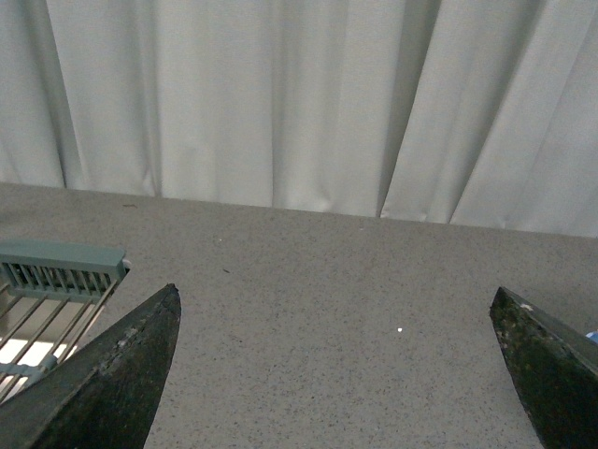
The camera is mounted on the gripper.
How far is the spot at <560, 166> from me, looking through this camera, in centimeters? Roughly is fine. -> about 60 centimeters
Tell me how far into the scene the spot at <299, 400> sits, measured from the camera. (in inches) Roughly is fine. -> about 15 inches
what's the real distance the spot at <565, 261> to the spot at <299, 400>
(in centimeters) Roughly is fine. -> about 51 centimeters
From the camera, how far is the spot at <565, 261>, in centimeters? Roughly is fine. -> about 60 centimeters
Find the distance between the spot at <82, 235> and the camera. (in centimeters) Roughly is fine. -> about 59 centimeters
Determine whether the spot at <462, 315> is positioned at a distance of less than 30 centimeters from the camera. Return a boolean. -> false
